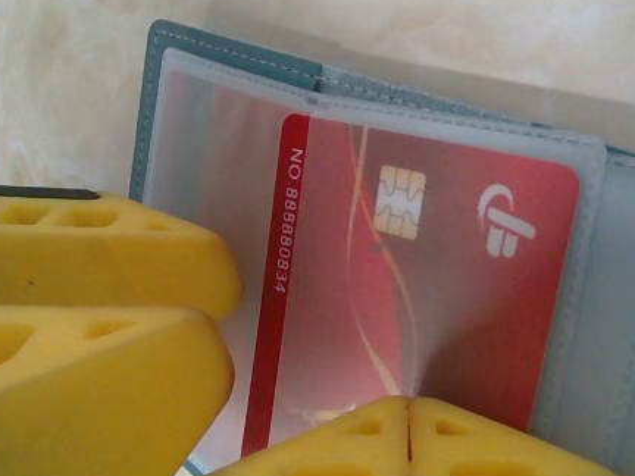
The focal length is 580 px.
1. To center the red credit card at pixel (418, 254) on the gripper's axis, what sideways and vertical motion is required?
right by 0.002m, then up by 0.027m
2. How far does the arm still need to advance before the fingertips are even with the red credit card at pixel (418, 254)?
0.009m
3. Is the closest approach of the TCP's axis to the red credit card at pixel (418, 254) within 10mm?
no
